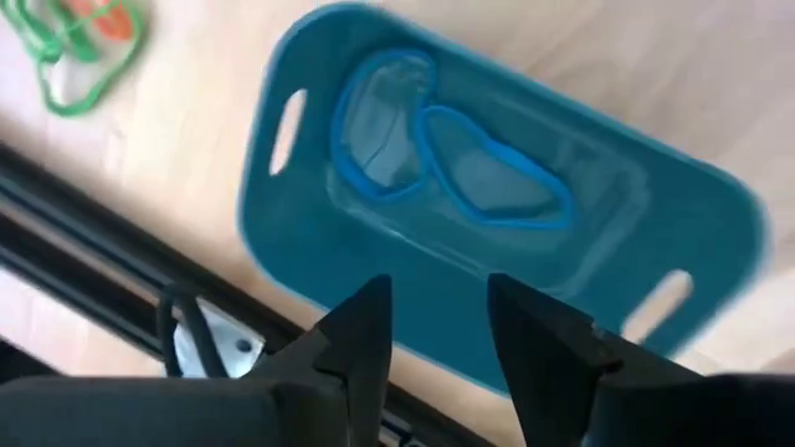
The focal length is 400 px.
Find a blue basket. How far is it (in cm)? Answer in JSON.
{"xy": [497, 236], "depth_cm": 18.7}
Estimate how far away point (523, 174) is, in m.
0.173
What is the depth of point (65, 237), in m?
0.231
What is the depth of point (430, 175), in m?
0.182
